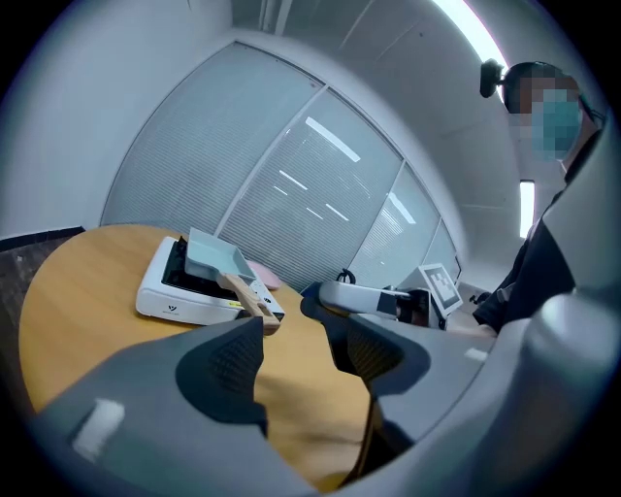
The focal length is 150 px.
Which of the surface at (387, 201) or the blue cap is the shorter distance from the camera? The camera can't see the blue cap from here.
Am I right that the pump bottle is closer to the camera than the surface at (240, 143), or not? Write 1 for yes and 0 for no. I can't see the pump bottle here.
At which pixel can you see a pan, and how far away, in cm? (215, 257), 37.5 cm
